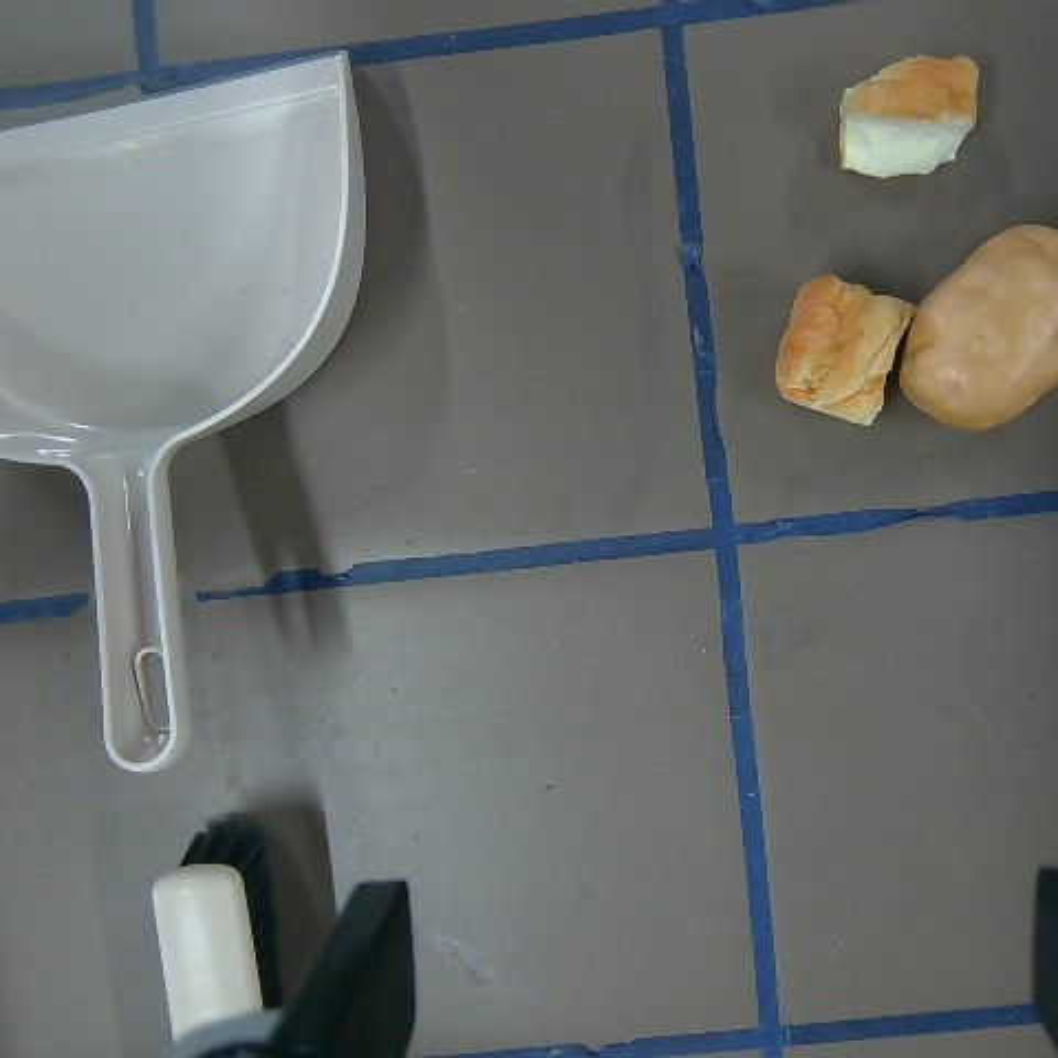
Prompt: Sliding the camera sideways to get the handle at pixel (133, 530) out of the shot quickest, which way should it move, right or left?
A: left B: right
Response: B

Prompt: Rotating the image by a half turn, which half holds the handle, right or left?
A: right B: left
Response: A

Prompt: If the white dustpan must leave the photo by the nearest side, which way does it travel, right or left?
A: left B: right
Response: A

